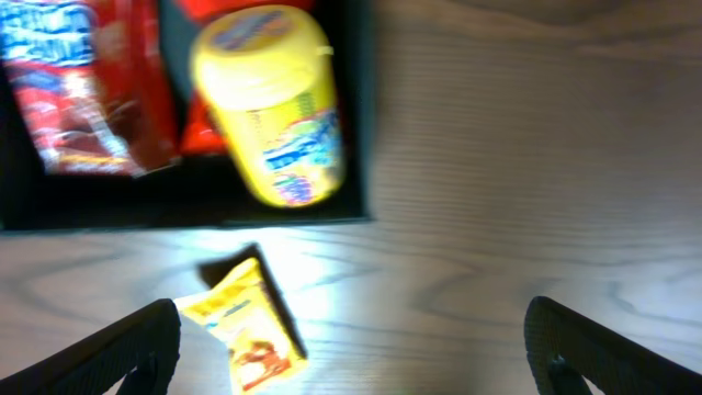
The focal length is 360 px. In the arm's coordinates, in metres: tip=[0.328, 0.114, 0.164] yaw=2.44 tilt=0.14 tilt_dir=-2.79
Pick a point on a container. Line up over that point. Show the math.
Container: pixel (193, 196)
Spot straight below the gripper: (334, 194)
Offset right in the picture ≈ -0.094 m
Offset up in the picture ≈ -0.011 m
Picture right, in the arm's axes = (cos(yaw), sin(yaw)) = (cos(2.44), sin(2.44)) = (-0.764, 0.645)
Picture up, in the arm's axes = (-sin(yaw), cos(yaw)) = (-0.645, -0.764)
Move = offset right * picture right + offset up * picture up = -0.094 * (-0.764, 0.645) + (-0.011) * (-0.645, -0.764) = (0.079, -0.052) m
New position = tip + move = (0.328, 0.114) + (0.079, -0.052) = (0.407, 0.062) m
Length of the move = sqrt(0.079^2 + (-0.052)^2) = 0.095 m
Lined up before the move (within 0.02 m)? 0.095 >= 0.02, so no
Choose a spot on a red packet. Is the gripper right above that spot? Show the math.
Red packet: pixel (81, 59)
Spot straight below the gripper: (334, 194)
Offset right in the picture ≈ -0.131 m
Offset up in the picture ≈ 0.073 m
Picture right, in the arm's axes = (cos(yaw), sin(yaw)) = (cos(2.44), sin(2.44)) = (-0.764, 0.645)
Picture up, in the arm's axes = (-sin(yaw), cos(yaw)) = (-0.645, -0.764)
Move = offset right * picture right + offset up * picture up = -0.131 * (-0.764, 0.645) + 0.073 * (-0.645, -0.764) = (0.053, -0.140) m
New position = tip + move = (0.328, 0.114) + (0.053, -0.140) = (0.381, -0.026) m
Length of the move = sqrt(0.053^2 + (-0.140)^2) = 0.150 m
Lined up (within 0.02 m)? 0.150 >= 0.02, so no
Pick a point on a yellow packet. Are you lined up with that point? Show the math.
Yellow packet: pixel (239, 311)
Spot straight below the gripper: (334, 194)
Offset right in the picture ≈ -0.071 m
Offset up in the picture ≈ -0.103 m
Picture right, in the arm's axes = (cos(yaw), sin(yaw)) = (cos(2.44), sin(2.44)) = (-0.764, 0.645)
Picture up, in the arm's axes = (-sin(yaw), cos(yaw)) = (-0.645, -0.764)
Move = offset right * picture right + offset up * picture up = -0.071 * (-0.764, 0.645) + (-0.103) * (-0.645, -0.764) = (0.121, 0.033) m
New position = tip + move = (0.328, 0.114) + (0.121, 0.033) = (0.449, 0.147) m
Length of the move = sqrt(0.121^2 + 0.033^2) = 0.125 m
Lined up (within 0.02 m)? 0.125 >= 0.02, so no
